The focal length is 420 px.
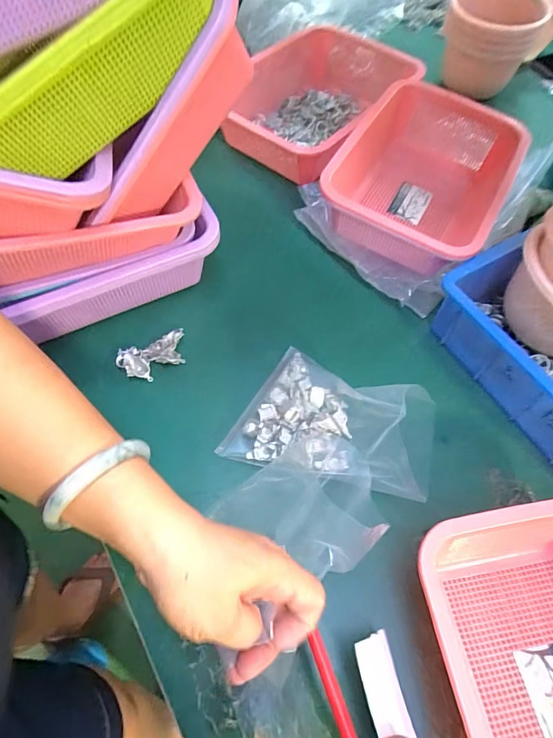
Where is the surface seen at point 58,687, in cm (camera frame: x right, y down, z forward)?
(-24.2, 35.4, 47.1)

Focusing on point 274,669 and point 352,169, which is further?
point 352,169

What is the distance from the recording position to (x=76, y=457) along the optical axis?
23.5 centimetres

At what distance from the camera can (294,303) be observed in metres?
0.542

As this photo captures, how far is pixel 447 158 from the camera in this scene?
0.633 metres

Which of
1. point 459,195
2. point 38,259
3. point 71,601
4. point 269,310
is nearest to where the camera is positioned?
point 38,259

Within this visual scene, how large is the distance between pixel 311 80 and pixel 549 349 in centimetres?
65.4

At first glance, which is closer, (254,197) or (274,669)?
(274,669)

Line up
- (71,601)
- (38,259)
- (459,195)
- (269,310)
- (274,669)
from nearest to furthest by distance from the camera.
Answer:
(274,669) < (38,259) < (269,310) < (459,195) < (71,601)

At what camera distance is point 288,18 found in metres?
0.860

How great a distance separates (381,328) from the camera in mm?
514

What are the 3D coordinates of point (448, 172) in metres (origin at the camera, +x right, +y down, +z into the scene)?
(0.257, -0.293, 0.633)

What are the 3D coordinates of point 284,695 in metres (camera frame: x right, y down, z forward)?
(0.006, 0.255, 0.331)

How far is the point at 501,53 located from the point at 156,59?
581mm

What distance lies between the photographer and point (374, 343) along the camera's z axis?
19.95 inches

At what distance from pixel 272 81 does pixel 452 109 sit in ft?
1.169

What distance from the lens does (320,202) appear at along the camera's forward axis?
1.848 feet

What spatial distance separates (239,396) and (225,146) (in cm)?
42.7

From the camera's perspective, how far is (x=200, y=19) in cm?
33.1

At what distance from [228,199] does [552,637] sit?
25.79 inches

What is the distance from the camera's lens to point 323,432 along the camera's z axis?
43.0 cm

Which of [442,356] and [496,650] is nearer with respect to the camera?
[496,650]

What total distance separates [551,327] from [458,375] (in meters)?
0.100
